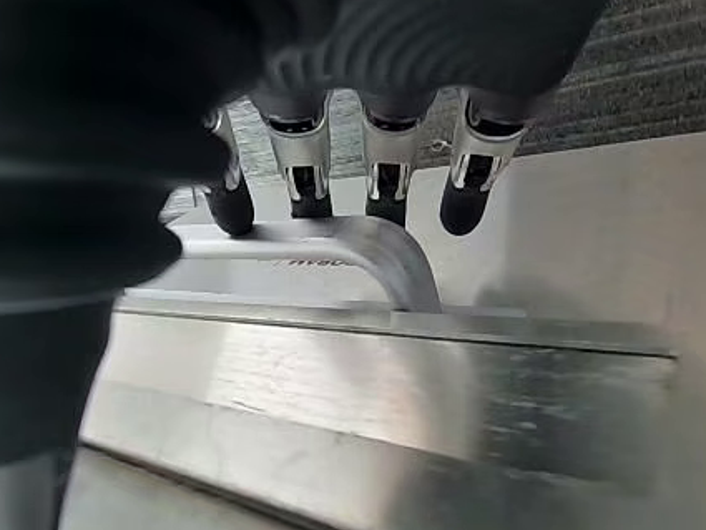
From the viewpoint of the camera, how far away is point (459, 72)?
3.02 inches

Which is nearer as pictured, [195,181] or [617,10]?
[195,181]

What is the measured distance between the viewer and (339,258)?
12.8cm

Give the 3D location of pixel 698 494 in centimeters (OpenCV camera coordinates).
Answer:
(4.6, 3.1, 6.8)

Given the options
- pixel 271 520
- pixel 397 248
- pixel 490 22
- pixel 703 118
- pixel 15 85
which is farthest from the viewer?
pixel 703 118

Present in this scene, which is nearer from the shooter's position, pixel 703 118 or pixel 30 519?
pixel 30 519

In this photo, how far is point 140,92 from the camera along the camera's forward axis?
50mm

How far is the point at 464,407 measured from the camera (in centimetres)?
9.0

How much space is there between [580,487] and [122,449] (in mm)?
97

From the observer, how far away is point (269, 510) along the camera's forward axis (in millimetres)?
90

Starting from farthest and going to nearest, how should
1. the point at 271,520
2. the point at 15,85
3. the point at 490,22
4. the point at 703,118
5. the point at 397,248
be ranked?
1. the point at 703,118
2. the point at 397,248
3. the point at 271,520
4. the point at 490,22
5. the point at 15,85

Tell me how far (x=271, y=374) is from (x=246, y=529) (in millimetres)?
35

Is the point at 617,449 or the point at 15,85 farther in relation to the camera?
the point at 617,449

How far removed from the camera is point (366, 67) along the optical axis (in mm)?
73

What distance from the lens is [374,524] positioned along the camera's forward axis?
0.079 meters

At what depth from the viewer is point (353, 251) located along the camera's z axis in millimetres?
126

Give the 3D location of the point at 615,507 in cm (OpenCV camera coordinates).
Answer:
(3.7, 3.4, 7.0)

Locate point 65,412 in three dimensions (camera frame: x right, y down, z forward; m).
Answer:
(-0.033, 0.017, 0.060)

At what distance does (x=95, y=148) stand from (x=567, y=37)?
0.062 metres

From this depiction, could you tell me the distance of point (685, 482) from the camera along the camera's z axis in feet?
0.228

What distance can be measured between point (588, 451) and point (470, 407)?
0.065 ft

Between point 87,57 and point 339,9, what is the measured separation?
29 mm

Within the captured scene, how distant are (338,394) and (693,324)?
95 mm
